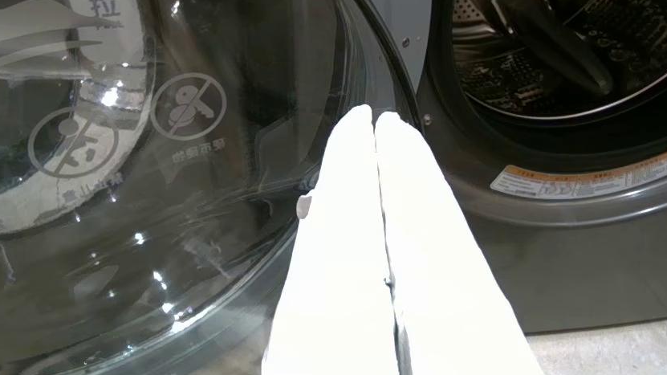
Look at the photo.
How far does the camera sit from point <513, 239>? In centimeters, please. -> Around 65.9 centimeters.
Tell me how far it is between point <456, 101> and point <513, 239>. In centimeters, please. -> Around 22.0 centimeters.
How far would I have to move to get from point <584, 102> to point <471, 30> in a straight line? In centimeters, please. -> Around 35.9 centimeters.
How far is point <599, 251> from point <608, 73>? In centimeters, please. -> Around 29.4 centimeters.
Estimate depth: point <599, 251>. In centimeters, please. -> Around 69.7 centimeters.
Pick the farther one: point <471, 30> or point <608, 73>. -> Point <471, 30>.
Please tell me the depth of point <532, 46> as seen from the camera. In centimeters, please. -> Around 96.7 centimeters.
